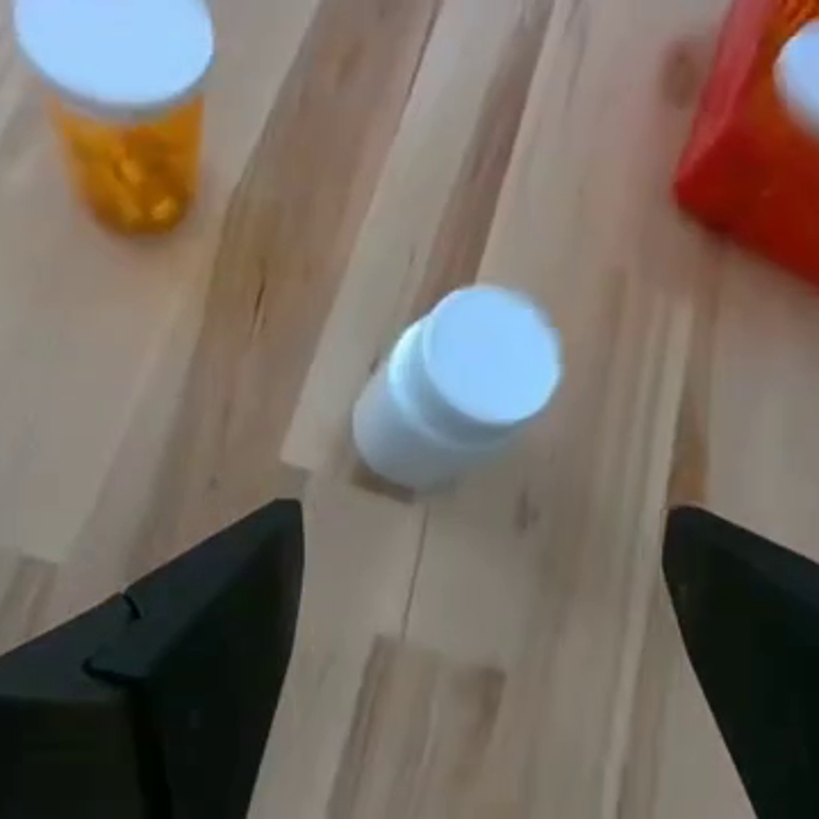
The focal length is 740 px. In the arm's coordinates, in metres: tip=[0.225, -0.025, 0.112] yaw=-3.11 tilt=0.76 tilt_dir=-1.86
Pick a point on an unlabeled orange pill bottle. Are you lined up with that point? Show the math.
Unlabeled orange pill bottle: pixel (117, 53)
Going straight down, the gripper lands at: (348, 620)
Error right in the picture ≈ -0.074 m
Error up in the picture ≈ 0.119 m
Picture right, in the arm's axes = (cos(yaw), sin(yaw)) = (cos(-3.11), sin(-3.11)) = (-1.000, -0.032)
Picture up, in the arm's axes = (-sin(yaw), cos(yaw)) = (0.032, -1.000)
Move = error right × picture right + error up × picture up = -0.074 × (-1.000, -0.032) + 0.119 × (0.032, -1.000) = (0.078, -0.117) m
New position = tip + move = (0.225, -0.025) + (0.078, -0.117) = (0.303, -0.142) m
Length of the move = √(0.078² + (-0.117)²) = 0.141 m
Lined up (within 0.02 m)? 0.141 ≥ 0.02, so no
